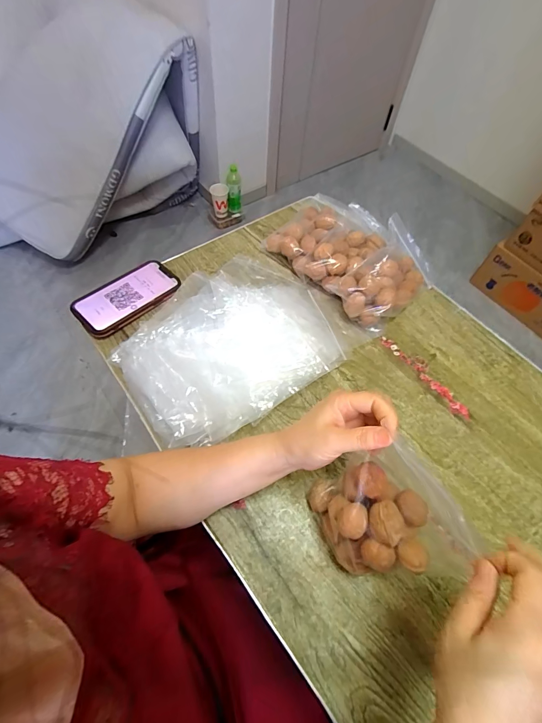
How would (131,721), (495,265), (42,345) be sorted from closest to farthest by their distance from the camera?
(131,721) → (42,345) → (495,265)

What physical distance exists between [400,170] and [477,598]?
6.543 ft

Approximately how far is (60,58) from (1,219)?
1.762 ft

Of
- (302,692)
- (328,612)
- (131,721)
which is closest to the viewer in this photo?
(131,721)

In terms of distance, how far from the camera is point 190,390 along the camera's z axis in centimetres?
41.3

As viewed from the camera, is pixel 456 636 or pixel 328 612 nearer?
pixel 456 636

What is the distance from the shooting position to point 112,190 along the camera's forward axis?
49.96 inches

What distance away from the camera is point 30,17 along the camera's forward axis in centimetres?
97.0

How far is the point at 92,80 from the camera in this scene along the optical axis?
108.3cm

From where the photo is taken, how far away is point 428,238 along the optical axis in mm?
1629

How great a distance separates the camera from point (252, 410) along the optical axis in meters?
0.446

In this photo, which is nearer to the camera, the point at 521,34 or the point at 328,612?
the point at 328,612

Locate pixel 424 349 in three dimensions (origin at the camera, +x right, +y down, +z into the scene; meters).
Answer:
(0.242, -0.018, 0.549)

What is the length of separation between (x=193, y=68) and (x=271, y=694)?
163.1 centimetres

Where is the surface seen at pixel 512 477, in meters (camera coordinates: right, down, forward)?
(0.315, 0.152, 0.455)

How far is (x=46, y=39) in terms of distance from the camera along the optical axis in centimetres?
99.6

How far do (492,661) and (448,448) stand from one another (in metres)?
0.280

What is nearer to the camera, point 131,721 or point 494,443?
point 131,721

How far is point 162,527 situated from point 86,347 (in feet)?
3.370

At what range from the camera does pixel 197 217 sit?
164.2 centimetres

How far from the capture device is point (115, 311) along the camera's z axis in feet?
1.714

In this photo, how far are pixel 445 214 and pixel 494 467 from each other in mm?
1624

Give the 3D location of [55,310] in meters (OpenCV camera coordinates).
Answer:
(-0.788, -0.188, 1.273)
